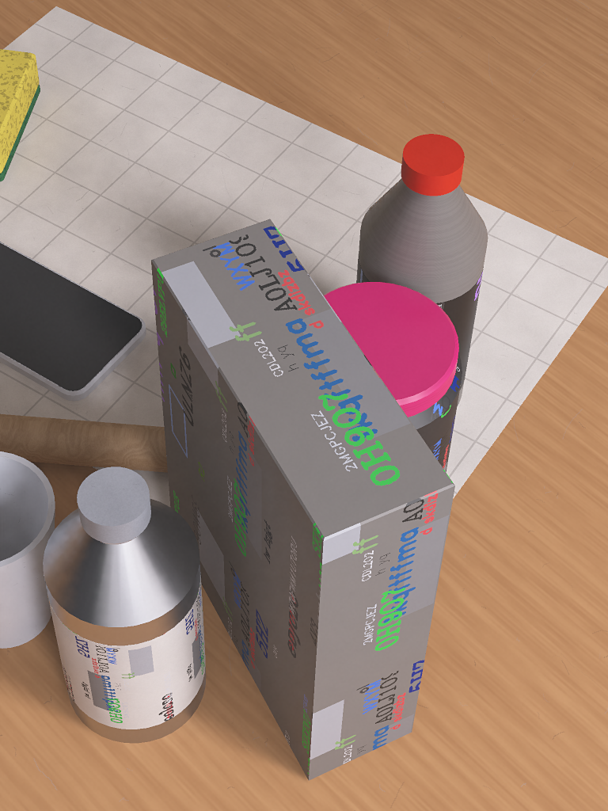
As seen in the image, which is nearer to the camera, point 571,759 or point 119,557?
point 119,557

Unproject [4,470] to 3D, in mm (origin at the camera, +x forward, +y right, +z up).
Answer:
(741, -145, -31)

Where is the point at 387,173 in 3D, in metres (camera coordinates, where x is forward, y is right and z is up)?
(0.991, 0.054, 0.150)

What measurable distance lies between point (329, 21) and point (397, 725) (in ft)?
1.81

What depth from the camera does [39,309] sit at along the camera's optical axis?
90.1 centimetres

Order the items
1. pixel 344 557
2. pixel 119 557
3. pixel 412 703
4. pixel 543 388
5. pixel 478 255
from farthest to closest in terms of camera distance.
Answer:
pixel 543 388, pixel 478 255, pixel 412 703, pixel 119 557, pixel 344 557

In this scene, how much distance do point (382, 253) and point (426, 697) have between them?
0.728 ft

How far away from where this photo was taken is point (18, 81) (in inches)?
38.92

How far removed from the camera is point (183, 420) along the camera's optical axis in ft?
2.31

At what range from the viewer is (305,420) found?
1.968 ft

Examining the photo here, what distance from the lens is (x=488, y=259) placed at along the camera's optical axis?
37.23 inches

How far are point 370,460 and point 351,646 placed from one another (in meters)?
0.10

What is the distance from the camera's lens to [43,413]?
86.3 cm

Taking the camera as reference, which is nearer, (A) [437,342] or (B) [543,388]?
(A) [437,342]

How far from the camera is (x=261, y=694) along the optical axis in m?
0.76

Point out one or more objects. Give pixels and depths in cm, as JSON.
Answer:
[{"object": "box", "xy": [298, 493], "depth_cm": 57.8}]

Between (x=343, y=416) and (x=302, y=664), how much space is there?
0.406 feet

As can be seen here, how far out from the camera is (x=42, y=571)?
73.0 cm
